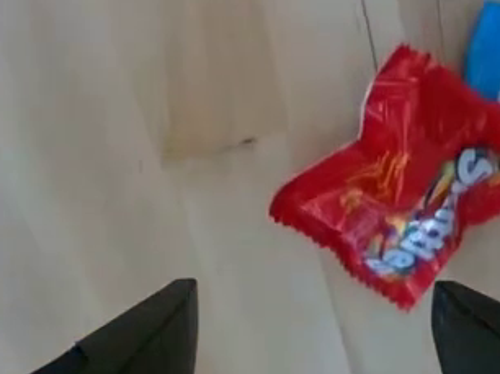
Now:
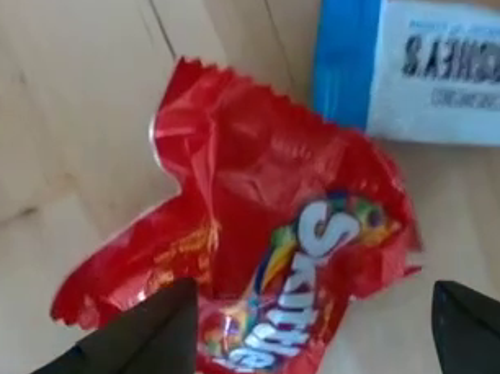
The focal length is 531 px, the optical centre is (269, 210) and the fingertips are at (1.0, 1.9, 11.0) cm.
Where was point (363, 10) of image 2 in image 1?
out of view
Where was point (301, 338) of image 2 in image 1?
[439, 245]
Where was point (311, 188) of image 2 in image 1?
[468, 139]
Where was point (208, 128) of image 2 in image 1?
[408, 91]
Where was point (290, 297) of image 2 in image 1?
[443, 211]
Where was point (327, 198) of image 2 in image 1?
[476, 147]
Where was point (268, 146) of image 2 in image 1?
[446, 108]
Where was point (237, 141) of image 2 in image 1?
[426, 102]
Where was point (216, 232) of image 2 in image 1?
[405, 161]
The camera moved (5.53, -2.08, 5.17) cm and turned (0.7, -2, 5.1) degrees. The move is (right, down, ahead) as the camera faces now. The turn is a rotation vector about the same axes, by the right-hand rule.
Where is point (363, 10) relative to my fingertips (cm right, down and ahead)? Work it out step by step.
Same point in image 1: out of view, so can't triangulate
Depth by eye ~ 11.2 cm
Right of the camera = (x - centre x) * depth / focal length = (363 - 269) * 11.2 / 531 = 2.0 cm
Down from the camera = (y - centre y) * depth / focal length = (10 - 210) * 11.2 / 531 = -4.2 cm
Offset = (right, down, depth) - fingertips = (2.0, -4.2, 11.2) - (1.0, 1.9, 11.0) = (1.0, -6.1, 0.2) cm
Would closing now pinch that exact spot? no
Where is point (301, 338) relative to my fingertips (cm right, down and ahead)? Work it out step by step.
Same point in image 1: (439, 245)
Lens distortion: small
With the camera's turn undone = (439, 245) rotated by (-0.7, 2, -5.1) degrees = (463, 236)
Parallax in x = 463 - 301 = 162 px
Pixels from centre = 463 - 269 = 194 px
Depth = (focal length * move right - pixels from centre * move ahead) / parallax = (531 * 5.53 - 194 * 5.17) / 162 = (2936.43 - 1002.98) / 162 = 1933.45 / 162 = 11.9 cm
Right of the camera = (x - centre x) * depth / focal length = (301 - 269) * 11.9 / 531 = 0.7 cm
Down from the camera = (y - centre y) * depth / focal length = (338 - 210) * 11.9 / 531 = 2.9 cm
Offset = (right, down, depth) - fingertips = (0.7, 2.9, 11.9) - (1.0, 1.9, 11.0) = (-0.3, 1.0, 0.9) cm
Would closing now pinch that exact spot? maybe
